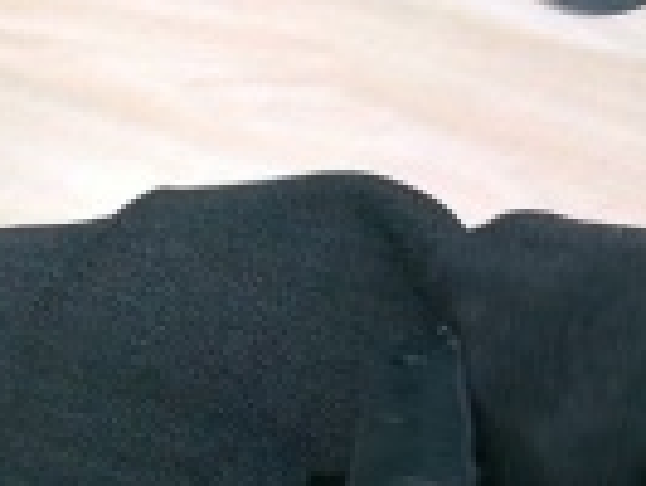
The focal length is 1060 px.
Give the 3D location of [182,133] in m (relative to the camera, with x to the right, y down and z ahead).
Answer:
(-0.039, -0.030, 0.314)

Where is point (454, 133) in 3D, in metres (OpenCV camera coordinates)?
(0.037, -0.030, 0.296)

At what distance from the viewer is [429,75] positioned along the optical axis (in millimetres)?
310

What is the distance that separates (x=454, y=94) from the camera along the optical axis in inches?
11.97

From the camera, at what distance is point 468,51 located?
0.313 m

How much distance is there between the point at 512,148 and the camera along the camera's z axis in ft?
0.949

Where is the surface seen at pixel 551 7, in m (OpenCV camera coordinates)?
(0.069, -0.070, 0.317)

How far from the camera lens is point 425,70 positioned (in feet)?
1.023

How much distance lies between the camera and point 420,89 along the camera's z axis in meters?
0.307

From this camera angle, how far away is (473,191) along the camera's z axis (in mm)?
283

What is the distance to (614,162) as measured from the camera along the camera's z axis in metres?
0.280

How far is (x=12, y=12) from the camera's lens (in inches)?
14.13
